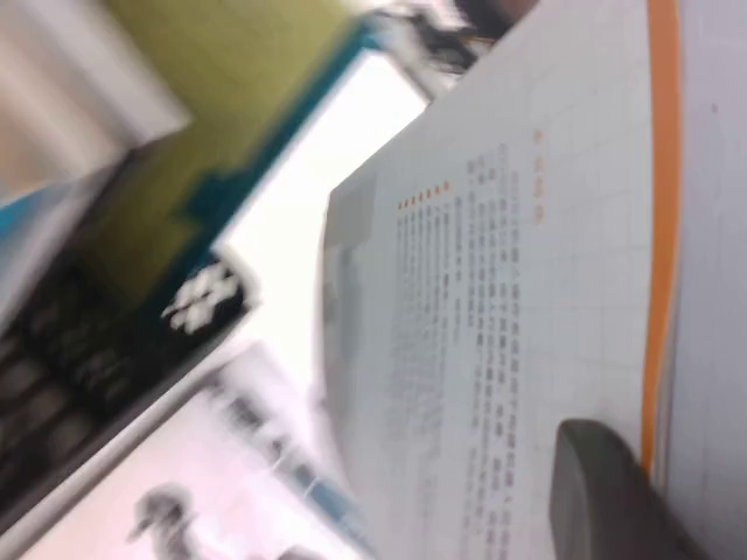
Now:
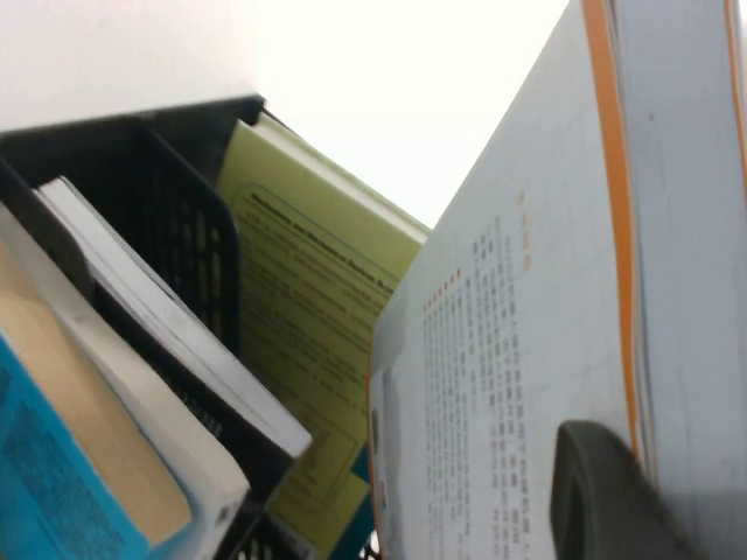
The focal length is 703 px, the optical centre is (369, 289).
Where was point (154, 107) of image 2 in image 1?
out of view
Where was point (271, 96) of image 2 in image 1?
out of view
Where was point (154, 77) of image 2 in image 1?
out of view
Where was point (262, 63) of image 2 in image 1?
out of view
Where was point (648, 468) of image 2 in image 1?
on the gripper
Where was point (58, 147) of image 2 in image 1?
out of view
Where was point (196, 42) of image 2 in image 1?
out of view
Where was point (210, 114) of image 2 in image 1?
out of view
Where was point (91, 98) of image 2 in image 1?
out of view
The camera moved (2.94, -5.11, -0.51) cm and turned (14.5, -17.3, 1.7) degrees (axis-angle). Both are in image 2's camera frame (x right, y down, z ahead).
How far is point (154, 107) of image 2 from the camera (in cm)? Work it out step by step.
Same point in image 1: out of view, so can't triangulate
Depth ≈ 41.0 cm
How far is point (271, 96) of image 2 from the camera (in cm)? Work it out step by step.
Same point in image 1: out of view, so can't triangulate
Depth ≈ 47.7 cm
